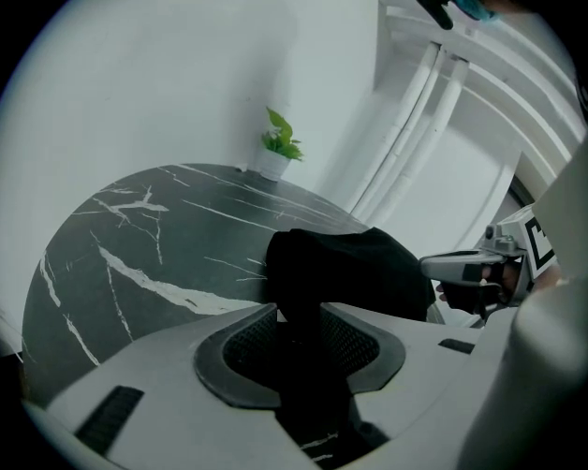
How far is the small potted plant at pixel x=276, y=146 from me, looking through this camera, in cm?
43.8 cm, roughly.
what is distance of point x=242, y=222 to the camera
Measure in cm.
The camera is 21.9 cm from point x=242, y=222.
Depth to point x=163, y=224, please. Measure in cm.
Roughly 14.1 cm from the viewpoint.
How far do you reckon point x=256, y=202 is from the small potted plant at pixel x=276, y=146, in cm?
Around 27.4 cm.
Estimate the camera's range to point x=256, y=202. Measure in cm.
Roughly 29.8 cm from the viewpoint.
